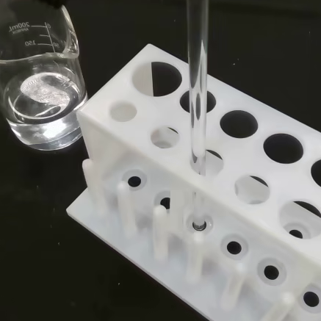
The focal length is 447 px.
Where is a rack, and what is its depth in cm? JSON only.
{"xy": [254, 214], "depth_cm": 22.5}
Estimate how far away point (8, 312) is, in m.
0.29
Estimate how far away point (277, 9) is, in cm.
43.1
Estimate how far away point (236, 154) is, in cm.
24.4
